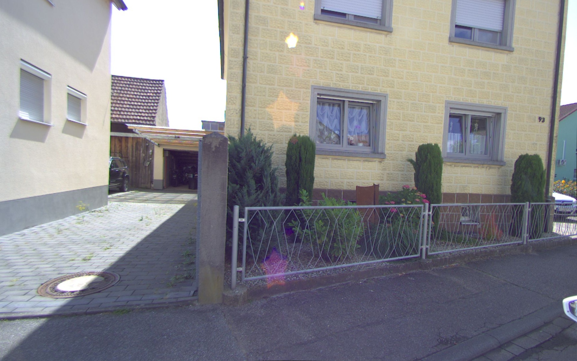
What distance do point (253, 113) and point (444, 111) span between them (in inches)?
189

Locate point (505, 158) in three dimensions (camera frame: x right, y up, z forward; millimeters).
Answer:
(5763, 614, 7962)

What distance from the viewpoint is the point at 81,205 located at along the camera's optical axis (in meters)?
8.33

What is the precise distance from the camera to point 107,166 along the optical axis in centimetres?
1029

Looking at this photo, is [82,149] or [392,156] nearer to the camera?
[392,156]

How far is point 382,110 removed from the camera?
711 centimetres

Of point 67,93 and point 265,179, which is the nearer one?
point 265,179

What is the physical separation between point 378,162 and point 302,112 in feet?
7.10

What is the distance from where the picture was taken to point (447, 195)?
24.9 feet

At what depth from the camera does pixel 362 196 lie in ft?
17.8

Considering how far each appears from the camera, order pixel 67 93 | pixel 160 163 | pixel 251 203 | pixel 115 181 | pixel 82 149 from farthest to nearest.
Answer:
pixel 160 163 → pixel 115 181 → pixel 82 149 → pixel 67 93 → pixel 251 203

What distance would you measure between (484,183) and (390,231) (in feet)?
14.6

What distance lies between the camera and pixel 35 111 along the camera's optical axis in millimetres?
6536

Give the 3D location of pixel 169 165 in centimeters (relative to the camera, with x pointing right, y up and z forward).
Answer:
(-934, 124, 2281)

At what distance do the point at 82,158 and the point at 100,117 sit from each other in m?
1.79

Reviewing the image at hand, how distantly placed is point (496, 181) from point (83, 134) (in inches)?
454

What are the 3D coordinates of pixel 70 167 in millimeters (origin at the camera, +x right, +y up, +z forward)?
(-5842, 400, 7851)

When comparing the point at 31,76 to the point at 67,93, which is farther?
the point at 67,93

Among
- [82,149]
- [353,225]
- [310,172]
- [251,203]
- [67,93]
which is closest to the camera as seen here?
[251,203]

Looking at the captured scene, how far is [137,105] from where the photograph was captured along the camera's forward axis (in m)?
19.2

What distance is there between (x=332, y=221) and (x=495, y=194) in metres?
6.10

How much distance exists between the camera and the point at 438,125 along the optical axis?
7.45 metres

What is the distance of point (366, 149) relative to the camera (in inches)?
285
